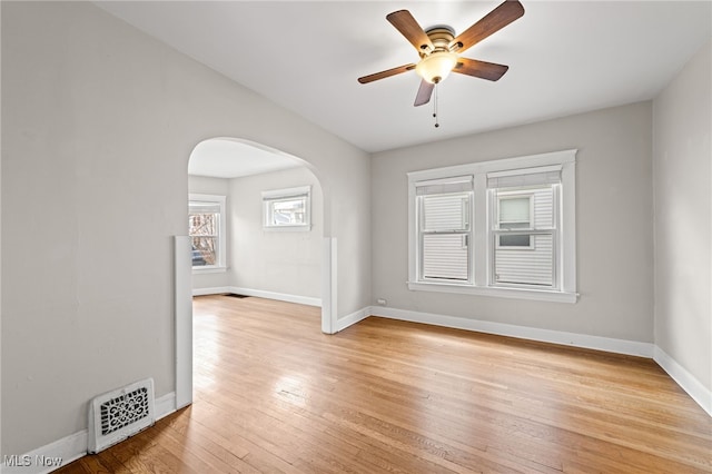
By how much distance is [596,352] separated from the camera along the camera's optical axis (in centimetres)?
320

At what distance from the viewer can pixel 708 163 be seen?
7.04ft

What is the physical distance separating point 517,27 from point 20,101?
2.96 m

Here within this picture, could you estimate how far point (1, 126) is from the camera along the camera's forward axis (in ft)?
4.69

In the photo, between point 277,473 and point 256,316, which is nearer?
point 277,473

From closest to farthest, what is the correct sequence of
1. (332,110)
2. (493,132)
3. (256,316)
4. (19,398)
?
(19,398)
(332,110)
(493,132)
(256,316)

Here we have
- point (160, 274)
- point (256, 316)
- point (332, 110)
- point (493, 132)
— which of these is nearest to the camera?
point (160, 274)

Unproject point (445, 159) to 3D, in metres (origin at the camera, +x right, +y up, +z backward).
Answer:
(1.30, 1.12, -4.20)

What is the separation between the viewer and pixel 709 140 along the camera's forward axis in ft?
6.94

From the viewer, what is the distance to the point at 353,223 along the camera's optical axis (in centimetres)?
435

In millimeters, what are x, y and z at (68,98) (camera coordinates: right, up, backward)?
(-1641, 790, -1649)

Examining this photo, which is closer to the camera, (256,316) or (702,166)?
(702,166)

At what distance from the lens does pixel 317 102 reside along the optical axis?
3.05 m

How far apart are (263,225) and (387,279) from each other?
3.18 meters

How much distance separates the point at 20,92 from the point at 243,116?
4.64 feet

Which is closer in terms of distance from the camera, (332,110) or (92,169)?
(92,169)

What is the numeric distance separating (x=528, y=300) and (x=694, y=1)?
292 cm

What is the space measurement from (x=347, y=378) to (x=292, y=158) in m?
2.40

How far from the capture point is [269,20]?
1.90m

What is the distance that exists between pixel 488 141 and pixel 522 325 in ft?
7.97

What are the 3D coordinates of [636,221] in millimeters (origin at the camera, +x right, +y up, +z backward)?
(3014, 161, -3102)

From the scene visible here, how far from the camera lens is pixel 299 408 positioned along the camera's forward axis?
2143mm

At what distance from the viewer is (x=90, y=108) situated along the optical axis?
1.74m
